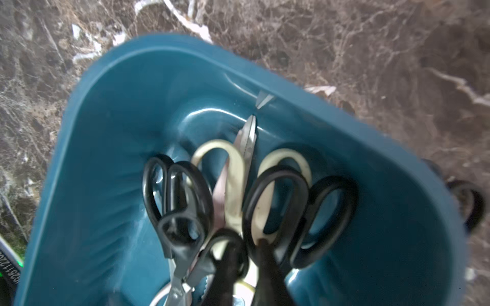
- What translation, sideways and vertical only, points the jaws at the black-handled scissors at x=291, y=256? Answer in a sentence.
- The offset is 0.030 m right and 0.015 m down.
- If the hand keeps moving straight where it points, how far until the fingertips are level with the black-handled scissors at x=291, y=256? Tell me briefly.
- 0.007 m forward.
- How much farther forward along the tool axis is the black scissors at x=182, y=225 than the fingertips? Tell me briefly.
- 0.016 m more.
